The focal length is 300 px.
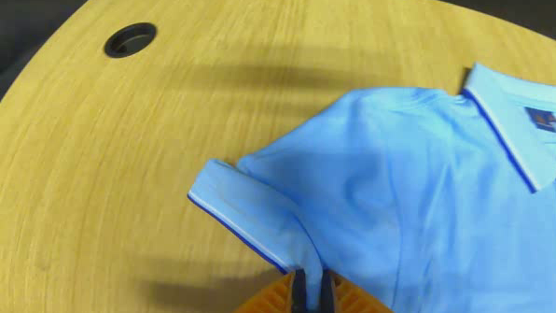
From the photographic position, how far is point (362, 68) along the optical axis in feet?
0.71

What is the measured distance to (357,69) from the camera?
0.713 ft

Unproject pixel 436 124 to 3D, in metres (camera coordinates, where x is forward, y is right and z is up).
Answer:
(0.185, 0.109, 0.025)

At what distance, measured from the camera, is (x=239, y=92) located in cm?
20.8

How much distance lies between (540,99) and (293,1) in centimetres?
27.6

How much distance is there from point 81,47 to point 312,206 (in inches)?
11.41

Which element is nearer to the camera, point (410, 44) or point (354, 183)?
point (354, 183)

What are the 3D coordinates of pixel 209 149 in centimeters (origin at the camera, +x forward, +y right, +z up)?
(18.6, -4.4, 0.5)

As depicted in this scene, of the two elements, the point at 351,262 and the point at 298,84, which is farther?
the point at 298,84

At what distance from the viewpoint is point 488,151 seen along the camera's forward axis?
0.18 m

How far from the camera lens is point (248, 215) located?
15.7cm

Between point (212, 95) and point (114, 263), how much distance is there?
143mm

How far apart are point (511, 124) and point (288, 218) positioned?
19.5cm

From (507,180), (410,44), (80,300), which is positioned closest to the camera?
(80,300)

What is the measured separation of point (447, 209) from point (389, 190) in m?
0.04

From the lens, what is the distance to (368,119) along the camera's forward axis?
7.40 inches

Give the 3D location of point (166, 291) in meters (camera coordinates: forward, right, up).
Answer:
(0.144, -0.065, -0.085)

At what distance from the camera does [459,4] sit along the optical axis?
0.27 meters

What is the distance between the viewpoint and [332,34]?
0.24m

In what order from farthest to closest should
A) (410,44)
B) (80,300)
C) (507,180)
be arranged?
1. (410,44)
2. (507,180)
3. (80,300)

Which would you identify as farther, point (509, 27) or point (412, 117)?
point (509, 27)

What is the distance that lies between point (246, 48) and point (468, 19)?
0.26m

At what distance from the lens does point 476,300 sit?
129 millimetres
